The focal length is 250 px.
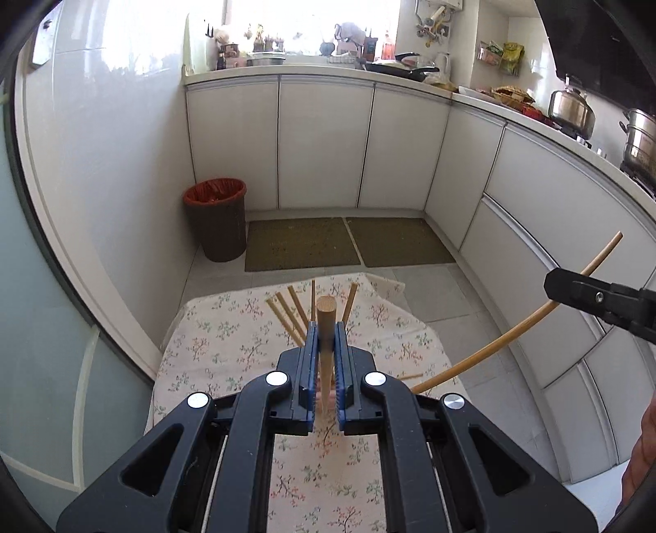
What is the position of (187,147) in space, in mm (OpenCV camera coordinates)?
(-611, -527, 889)

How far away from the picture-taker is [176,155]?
2.560ft

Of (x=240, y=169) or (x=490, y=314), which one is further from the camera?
(x=240, y=169)

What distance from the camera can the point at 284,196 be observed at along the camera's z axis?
118.8 cm

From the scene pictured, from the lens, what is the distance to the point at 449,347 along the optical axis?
80.5 cm

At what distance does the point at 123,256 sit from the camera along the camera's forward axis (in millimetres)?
487

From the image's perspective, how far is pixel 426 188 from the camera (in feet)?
4.17

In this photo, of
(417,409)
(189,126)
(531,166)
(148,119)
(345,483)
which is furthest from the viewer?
(189,126)

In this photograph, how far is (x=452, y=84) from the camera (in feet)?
3.60

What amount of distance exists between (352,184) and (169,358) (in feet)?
3.54

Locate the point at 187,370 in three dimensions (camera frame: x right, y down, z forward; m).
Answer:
(-0.284, 0.207, 0.423)

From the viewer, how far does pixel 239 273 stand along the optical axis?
1.00 m

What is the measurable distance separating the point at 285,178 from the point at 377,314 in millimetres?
824

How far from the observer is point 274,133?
3.146ft

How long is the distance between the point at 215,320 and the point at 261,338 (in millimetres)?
119

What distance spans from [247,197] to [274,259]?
1.160 feet

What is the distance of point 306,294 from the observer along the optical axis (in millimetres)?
582

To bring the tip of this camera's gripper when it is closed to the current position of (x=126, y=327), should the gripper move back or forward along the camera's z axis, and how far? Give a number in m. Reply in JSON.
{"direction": "forward", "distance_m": 0.209}

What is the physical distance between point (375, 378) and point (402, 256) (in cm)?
114.3

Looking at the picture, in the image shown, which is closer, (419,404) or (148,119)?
(419,404)

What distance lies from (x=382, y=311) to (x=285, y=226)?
2.743 ft

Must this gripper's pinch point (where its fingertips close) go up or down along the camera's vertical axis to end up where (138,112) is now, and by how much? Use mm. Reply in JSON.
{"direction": "up", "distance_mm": 476}

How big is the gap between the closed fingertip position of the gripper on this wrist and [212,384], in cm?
40.3

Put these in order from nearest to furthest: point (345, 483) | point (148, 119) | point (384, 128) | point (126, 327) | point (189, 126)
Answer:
point (345, 483)
point (126, 327)
point (148, 119)
point (189, 126)
point (384, 128)

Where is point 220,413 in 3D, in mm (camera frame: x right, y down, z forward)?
(-35, 47, 67)

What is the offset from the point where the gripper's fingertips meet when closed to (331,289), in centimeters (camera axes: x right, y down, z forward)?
(0.8, 1.6, 47.1)
